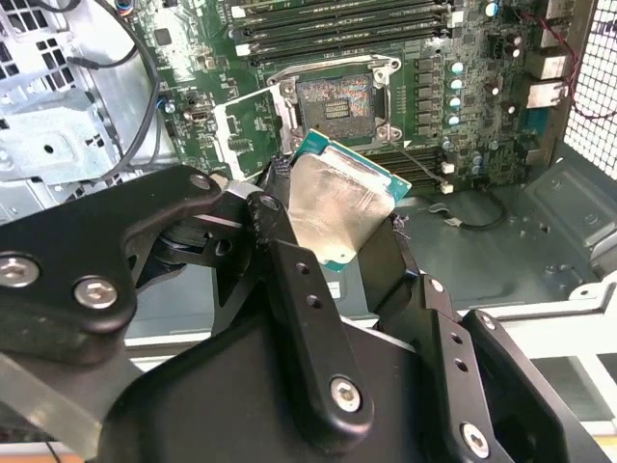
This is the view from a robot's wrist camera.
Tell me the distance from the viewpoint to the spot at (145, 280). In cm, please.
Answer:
9.4 centimetres
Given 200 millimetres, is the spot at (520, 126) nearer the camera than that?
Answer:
no
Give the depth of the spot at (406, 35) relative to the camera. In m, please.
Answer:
0.275 metres
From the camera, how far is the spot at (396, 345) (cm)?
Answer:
9.0 centimetres
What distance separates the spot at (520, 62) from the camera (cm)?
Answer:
28.3 centimetres
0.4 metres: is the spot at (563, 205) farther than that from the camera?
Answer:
no
